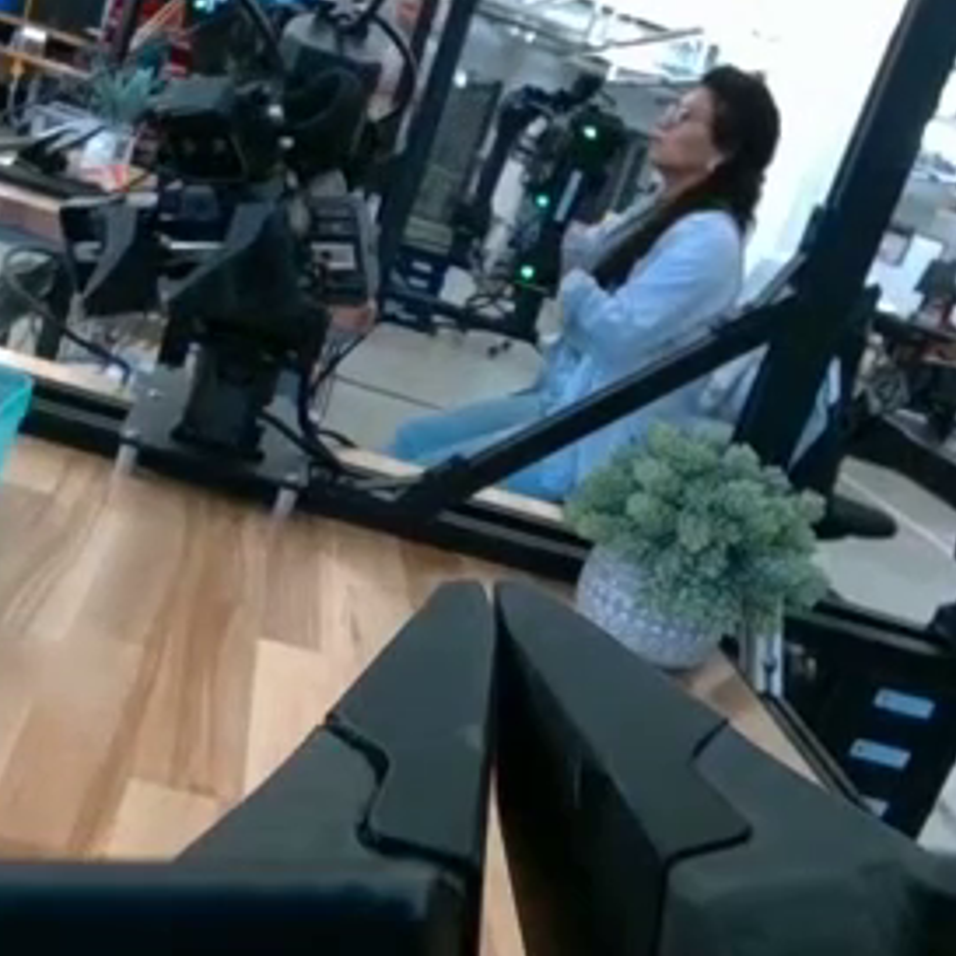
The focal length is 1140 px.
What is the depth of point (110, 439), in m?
0.765
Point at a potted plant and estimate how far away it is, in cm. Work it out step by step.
Pixel: (695, 520)
Edges: (594, 478), (782, 617)
Apparent size = sqrt((782 - 594)^2 + (617 - 478)^2) = 234 px
Actual size: about 13.7 cm
Distance = focal length * actual size / apparent size = 1140 * 13.7 / 234 = 66.7 cm
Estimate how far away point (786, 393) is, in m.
0.772
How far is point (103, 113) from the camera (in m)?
2.189
